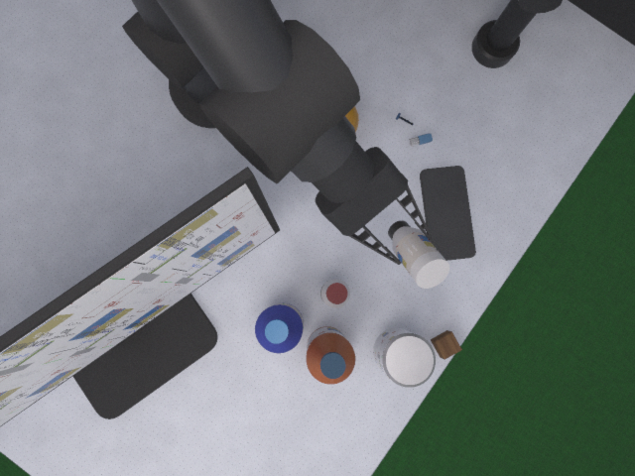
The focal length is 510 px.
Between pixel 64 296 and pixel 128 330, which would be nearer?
pixel 64 296

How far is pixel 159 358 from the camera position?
79.0cm

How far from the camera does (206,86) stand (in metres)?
0.739

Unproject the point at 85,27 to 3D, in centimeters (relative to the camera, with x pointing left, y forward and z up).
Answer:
(39.1, 85.6, 35.6)

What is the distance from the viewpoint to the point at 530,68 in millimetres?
859

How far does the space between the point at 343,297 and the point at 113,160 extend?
0.446 m

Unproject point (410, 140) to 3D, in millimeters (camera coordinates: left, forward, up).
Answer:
(-153, 834, 161)

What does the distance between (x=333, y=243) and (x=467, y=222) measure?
0.721ft

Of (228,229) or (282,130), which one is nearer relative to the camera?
(282,130)

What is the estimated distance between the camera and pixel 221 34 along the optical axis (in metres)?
0.384

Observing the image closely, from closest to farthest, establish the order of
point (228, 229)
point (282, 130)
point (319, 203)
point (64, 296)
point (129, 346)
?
1. point (64, 296)
2. point (282, 130)
3. point (228, 229)
4. point (319, 203)
5. point (129, 346)

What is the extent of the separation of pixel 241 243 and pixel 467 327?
410mm

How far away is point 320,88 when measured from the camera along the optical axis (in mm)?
426

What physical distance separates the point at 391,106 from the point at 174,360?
542 millimetres

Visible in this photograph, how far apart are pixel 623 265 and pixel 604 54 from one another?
989 millimetres

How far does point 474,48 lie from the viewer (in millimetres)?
844

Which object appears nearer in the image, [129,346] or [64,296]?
[64,296]

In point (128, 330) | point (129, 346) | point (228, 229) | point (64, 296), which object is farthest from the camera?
point (129, 346)

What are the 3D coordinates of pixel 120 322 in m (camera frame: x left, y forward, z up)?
(0.222, 0.572, -0.096)

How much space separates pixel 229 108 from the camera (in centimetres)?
41.6

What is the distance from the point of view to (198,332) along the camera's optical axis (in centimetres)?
79.5

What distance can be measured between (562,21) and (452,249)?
44.3 cm

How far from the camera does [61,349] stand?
0.497 m
